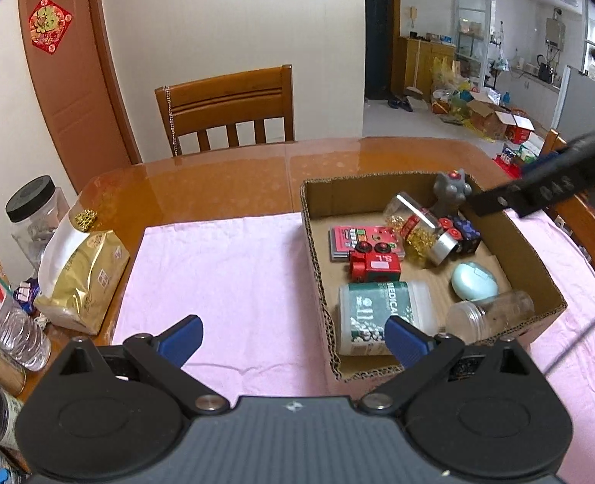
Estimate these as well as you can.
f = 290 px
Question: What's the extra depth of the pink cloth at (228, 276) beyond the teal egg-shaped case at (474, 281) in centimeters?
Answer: 7.3

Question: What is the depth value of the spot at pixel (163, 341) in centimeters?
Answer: 9.7

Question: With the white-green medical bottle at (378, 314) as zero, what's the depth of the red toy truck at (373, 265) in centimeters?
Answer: 4.9

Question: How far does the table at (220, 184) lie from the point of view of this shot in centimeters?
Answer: 48.4

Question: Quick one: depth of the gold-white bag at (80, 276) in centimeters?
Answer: 26.9

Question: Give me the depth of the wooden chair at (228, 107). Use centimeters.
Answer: 72.2

